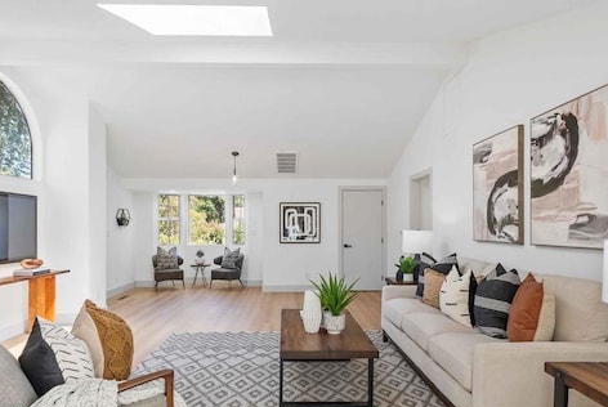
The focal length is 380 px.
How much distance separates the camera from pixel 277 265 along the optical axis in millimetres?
7279

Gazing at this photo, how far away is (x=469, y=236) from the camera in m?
4.10

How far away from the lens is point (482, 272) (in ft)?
11.2

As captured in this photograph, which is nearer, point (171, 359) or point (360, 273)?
point (171, 359)

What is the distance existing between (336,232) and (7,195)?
505cm

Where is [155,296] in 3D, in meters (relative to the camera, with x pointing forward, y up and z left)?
(6.66, -1.69, 2.68)

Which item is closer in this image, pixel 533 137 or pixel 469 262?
pixel 533 137

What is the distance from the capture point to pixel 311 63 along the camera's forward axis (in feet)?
12.4

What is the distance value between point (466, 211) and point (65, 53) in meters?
4.41

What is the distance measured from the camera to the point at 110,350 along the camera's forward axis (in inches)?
81.9

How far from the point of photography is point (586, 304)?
2.25 metres

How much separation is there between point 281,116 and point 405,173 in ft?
7.54

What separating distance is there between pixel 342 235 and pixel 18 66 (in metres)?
5.37

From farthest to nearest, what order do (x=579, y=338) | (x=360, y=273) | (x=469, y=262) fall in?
(x=360, y=273)
(x=469, y=262)
(x=579, y=338)

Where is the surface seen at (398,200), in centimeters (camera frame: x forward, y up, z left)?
(665, 4, -165)

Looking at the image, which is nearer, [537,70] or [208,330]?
[537,70]

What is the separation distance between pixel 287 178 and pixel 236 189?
109 centimetres

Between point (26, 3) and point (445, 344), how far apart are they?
3.92 m

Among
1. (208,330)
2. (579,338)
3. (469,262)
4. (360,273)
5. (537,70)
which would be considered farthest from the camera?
(360,273)

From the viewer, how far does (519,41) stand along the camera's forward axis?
10.7ft

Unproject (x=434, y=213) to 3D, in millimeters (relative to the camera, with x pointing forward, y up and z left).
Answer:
(5084, -140, -1748)

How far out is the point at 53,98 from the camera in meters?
4.76

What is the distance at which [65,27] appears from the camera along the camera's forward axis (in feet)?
10.9
